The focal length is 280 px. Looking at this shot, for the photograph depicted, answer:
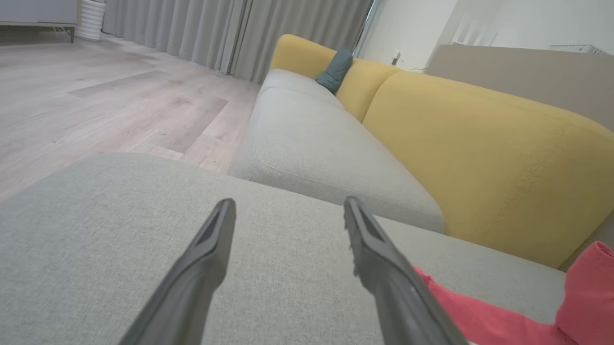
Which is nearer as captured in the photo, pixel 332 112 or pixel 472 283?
pixel 472 283

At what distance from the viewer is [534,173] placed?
636 millimetres

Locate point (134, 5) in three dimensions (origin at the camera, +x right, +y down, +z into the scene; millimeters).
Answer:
(-2010, -1960, 3086)

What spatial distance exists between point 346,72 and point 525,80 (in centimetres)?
142.6

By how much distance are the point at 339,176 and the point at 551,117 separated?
1.665ft

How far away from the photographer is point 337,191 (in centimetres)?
65.0

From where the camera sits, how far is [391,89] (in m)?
1.43

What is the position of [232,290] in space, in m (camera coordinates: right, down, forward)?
(-0.067, 0.106, 0.240)

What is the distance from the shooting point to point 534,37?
55.61 inches

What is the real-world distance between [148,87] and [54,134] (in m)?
1.04

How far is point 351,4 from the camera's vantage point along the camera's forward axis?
3.35 meters

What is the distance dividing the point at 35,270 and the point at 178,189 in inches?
6.94

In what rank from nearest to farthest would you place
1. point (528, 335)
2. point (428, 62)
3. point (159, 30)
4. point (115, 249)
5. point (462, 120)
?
point (115, 249) < point (528, 335) < point (462, 120) < point (428, 62) < point (159, 30)

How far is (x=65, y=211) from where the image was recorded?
260mm

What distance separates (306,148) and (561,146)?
0.57 meters

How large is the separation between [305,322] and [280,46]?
280.5cm

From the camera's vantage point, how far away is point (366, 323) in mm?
258

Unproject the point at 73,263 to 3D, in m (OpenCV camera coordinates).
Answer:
(-0.197, 0.076, 0.211)

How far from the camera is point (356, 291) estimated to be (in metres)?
0.29

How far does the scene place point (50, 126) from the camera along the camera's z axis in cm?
102.0

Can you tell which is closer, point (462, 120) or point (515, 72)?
point (462, 120)

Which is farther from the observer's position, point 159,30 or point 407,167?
point 159,30

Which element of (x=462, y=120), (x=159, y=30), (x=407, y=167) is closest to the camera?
(x=462, y=120)
